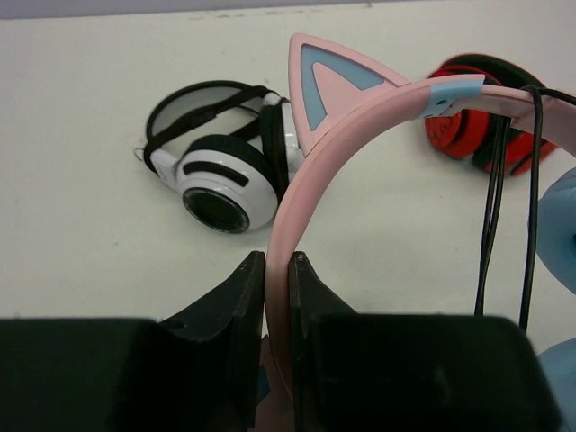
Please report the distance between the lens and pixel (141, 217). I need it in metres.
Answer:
Estimated at 0.366 m.
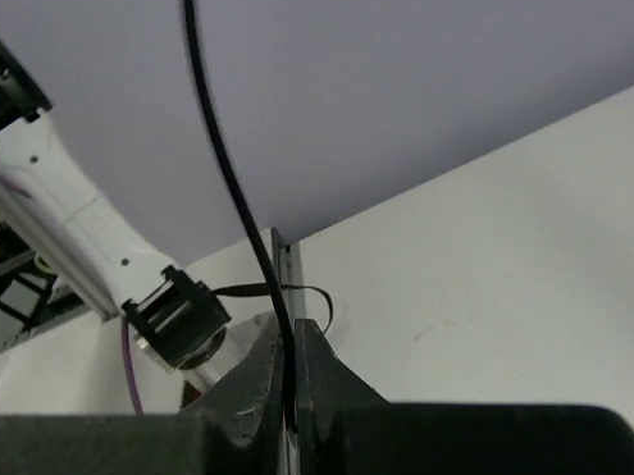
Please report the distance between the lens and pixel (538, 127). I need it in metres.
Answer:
Estimated at 0.718 m.
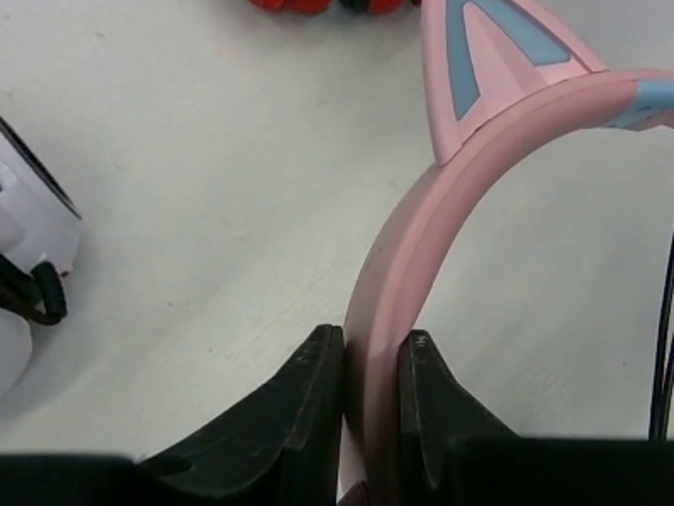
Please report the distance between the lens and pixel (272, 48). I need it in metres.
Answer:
Estimated at 0.398 m.
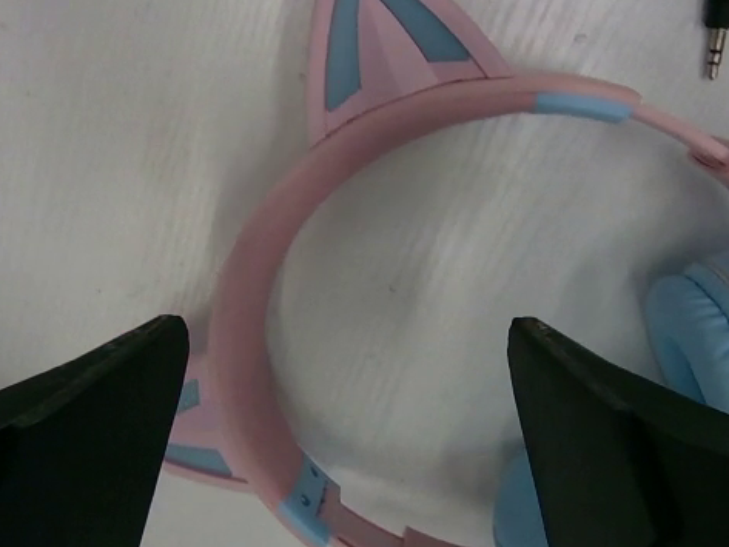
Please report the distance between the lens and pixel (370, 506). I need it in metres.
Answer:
Estimated at 0.246 m.
